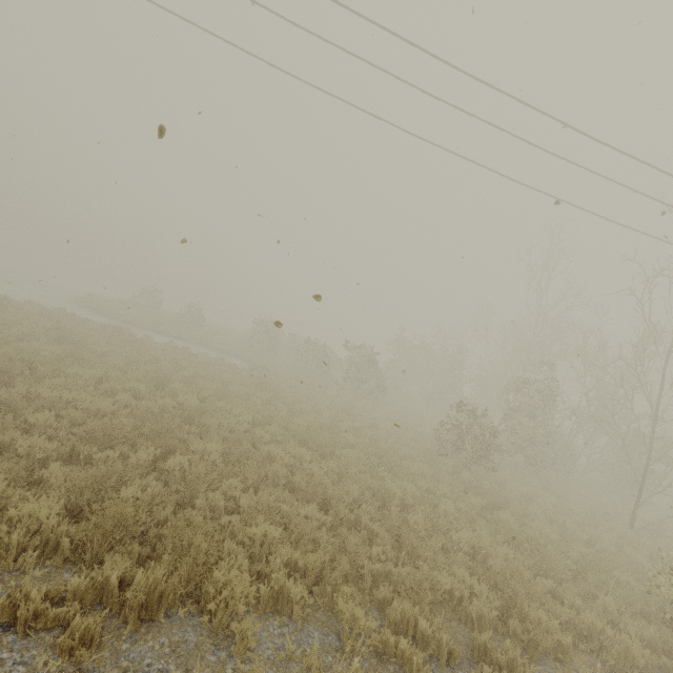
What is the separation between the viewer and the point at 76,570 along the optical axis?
13.5 ft

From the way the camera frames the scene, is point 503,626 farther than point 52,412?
No

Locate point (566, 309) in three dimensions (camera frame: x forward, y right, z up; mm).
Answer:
(21516, 14691, 1715)

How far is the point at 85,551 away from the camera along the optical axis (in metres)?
4.50

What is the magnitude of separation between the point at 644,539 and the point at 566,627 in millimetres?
7468

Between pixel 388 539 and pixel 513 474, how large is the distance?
1035 centimetres

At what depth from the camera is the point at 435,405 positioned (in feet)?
99.5

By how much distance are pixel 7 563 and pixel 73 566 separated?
644 millimetres

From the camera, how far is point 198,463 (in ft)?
22.6

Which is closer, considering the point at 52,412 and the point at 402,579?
the point at 402,579

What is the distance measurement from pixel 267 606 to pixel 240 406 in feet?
26.0

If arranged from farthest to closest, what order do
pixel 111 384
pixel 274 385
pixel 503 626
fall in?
pixel 274 385
pixel 111 384
pixel 503 626

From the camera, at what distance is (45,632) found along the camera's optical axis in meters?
3.29

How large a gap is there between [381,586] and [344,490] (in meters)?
2.48

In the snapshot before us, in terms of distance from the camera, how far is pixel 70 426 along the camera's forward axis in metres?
7.19

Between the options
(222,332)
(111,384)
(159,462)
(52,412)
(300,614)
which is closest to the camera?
(300,614)

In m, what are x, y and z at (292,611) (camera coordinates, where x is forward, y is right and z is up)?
(4.49, -0.58, -3.67)

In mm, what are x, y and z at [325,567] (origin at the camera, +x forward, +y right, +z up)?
(5188, -170, -3558)

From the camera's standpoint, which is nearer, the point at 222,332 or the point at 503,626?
the point at 503,626

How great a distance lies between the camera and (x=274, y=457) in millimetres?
8234

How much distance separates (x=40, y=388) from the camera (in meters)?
8.03

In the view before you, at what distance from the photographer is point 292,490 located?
25.8 feet

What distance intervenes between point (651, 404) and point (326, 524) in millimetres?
12279
